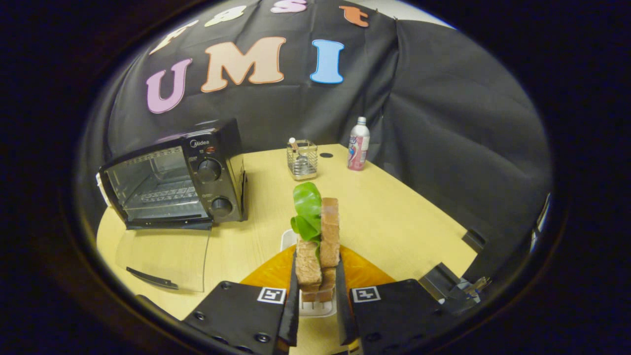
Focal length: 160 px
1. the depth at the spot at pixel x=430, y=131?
0.615 metres
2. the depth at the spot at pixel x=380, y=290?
0.061 metres
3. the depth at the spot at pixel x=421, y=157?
0.711 metres
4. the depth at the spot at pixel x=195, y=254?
0.203 metres
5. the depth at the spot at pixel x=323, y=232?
0.110 metres
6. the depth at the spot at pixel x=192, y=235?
0.240 metres
